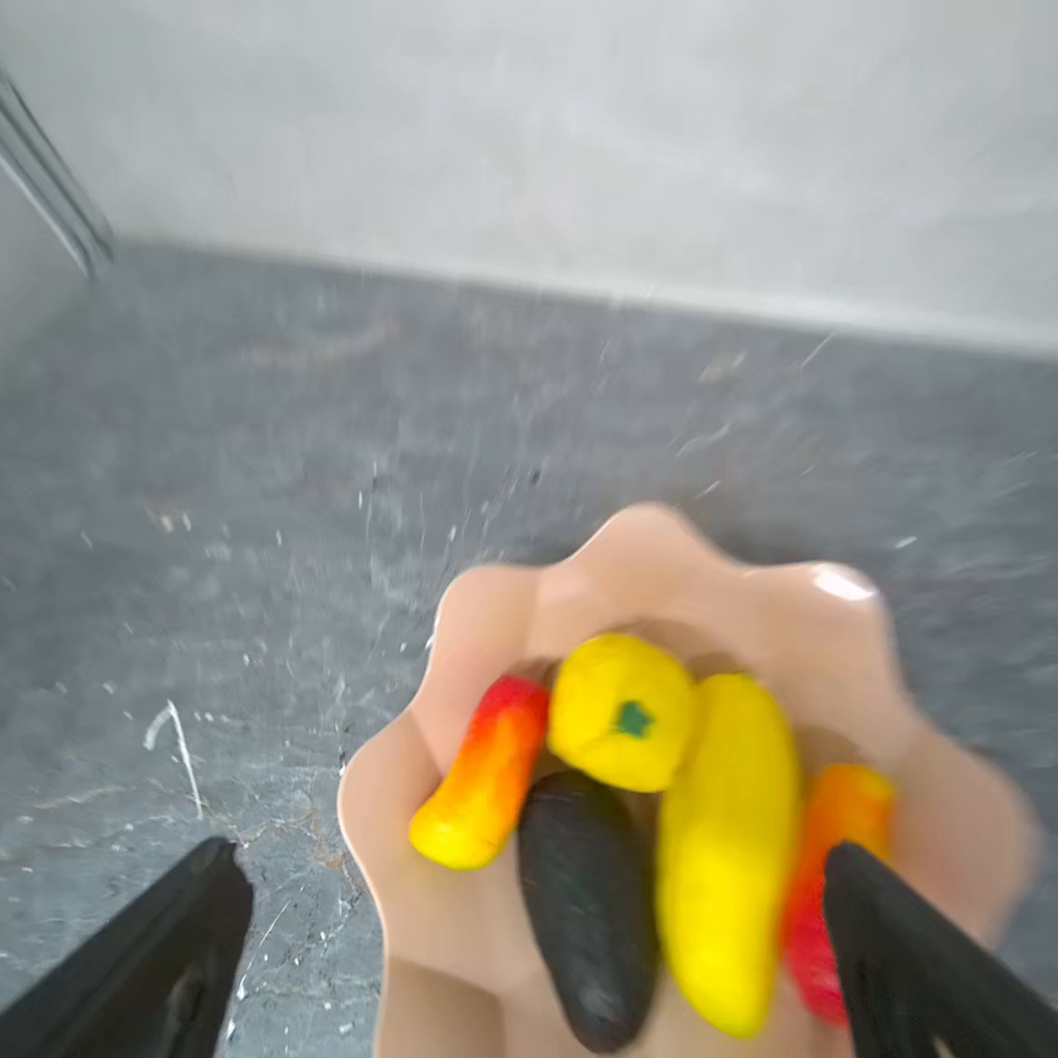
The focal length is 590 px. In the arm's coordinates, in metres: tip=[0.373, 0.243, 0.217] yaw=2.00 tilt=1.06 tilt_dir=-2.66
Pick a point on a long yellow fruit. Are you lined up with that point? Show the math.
Long yellow fruit: pixel (732, 799)
Spot straight below the gripper: (585, 910)
Error right in the image ≈ 0.061 m
Error up in the image ≈ 0.034 m
Image right, in the arm's axes = (cos(yaw), sin(yaw)) = (cos(2.00), sin(2.00)) = (-0.416, 0.909)
Image up, in the arm's axes = (-sin(yaw), cos(yaw)) = (-0.909, -0.416)
Move = error right × image right + error up × image up = 0.061 × (-0.416, 0.909) + 0.034 × (-0.909, -0.416) = (-0.056, 0.041) m
Goal = tip + move = (0.373, 0.243) + (-0.056, 0.041) = (0.317, 0.284) m
Distance to move = √((-0.056)² + 0.041²) = 0.069 m
Lined up (within 0.02 m)? 0.069 ≥ 0.02, so no
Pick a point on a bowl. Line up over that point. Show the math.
Bowl: pixel (785, 622)
Spot straight below the gripper: (585, 910)
Error right in the image ≈ 0.102 m
Error up in the image ≈ 0.110 m
Image right, in the arm's axes = (cos(yaw), sin(yaw)) = (cos(2.00), sin(2.00)) = (-0.416, 0.909)
Image up, in the arm's axes = (-sin(yaw), cos(yaw)) = (-0.909, -0.416)
Move = error right × image right + error up × image up = 0.102 × (-0.416, 0.909) + 0.110 × (-0.909, -0.416) = (-0.142, 0.047) m
Goal = tip + move = (0.373, 0.243) + (-0.142, 0.047) = (0.231, 0.290) m
Distance to move = √((-0.142)² + 0.047²) = 0.150 m
Lined up before the move (within 0.02 m)? 0.150 ≥ 0.02, so no
